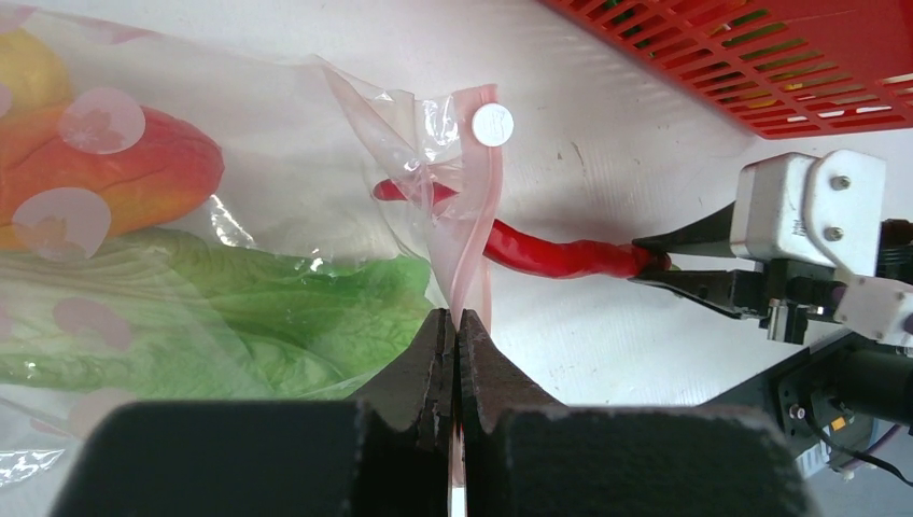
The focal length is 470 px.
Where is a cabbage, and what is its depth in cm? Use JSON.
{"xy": [176, 318], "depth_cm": 25.8}
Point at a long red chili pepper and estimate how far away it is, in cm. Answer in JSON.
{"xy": [572, 266], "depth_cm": 29.4}
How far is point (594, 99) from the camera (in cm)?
35.4
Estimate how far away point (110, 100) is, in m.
0.246
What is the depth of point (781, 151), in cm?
41.9
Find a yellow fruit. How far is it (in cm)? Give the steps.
Location: (32, 70)
Endpoints: (25, 31), (39, 106)
Apparent size = √((39 - 25)² + (106 - 31)²) = 76 px
Physical size ≈ 3.9 cm
Distance = focal length · physical size / apparent size = 470 · 3.9 / 76 = 24.1 cm
